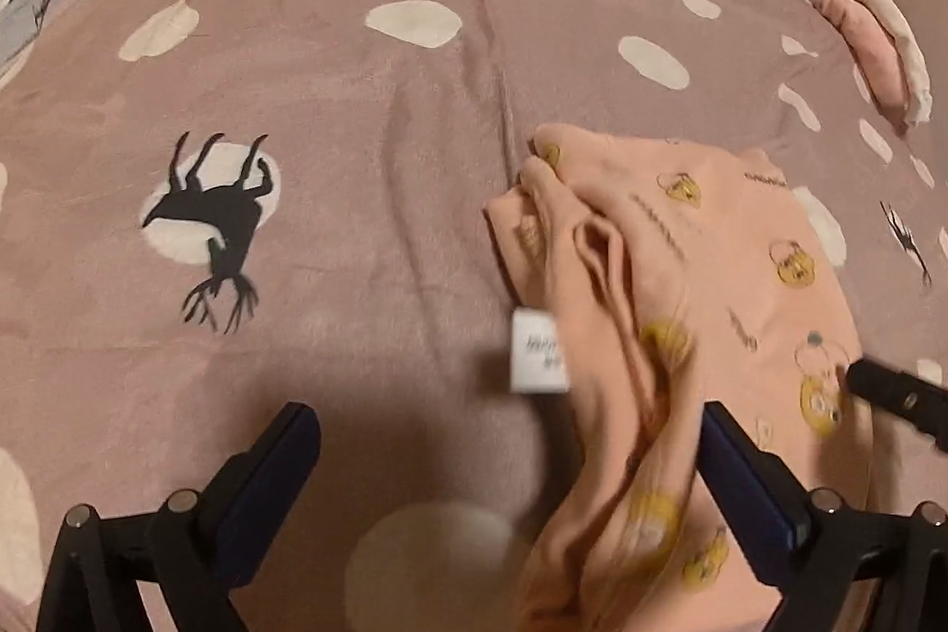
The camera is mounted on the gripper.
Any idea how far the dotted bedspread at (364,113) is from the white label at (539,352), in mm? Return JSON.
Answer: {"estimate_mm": 154}
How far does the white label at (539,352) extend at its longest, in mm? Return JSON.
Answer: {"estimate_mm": 22}
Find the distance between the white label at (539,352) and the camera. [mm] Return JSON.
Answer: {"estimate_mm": 111}
